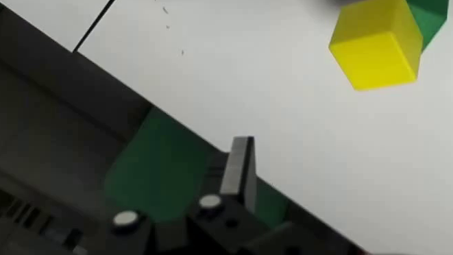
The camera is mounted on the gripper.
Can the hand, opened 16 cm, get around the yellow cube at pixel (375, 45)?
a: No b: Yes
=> b
